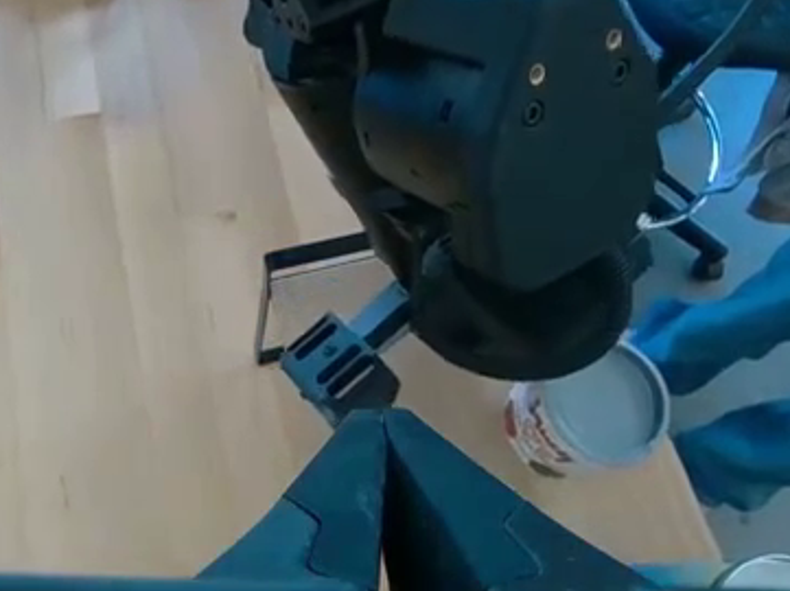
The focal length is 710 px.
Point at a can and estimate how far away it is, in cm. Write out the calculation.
Pixel: (589, 416)
Edges: (516, 448), (666, 389)
Size in pixels = sqrt((666 - 516)**2 + (448 - 389)**2) = 161 px
Physical size ~ 8.2 cm
Depth = focal length * physical size / size in pixels = 710 * 8.2 / 161 = 36.2 cm
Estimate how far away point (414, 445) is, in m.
0.091
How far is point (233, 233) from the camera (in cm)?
58.3
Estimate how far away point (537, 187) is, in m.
0.184
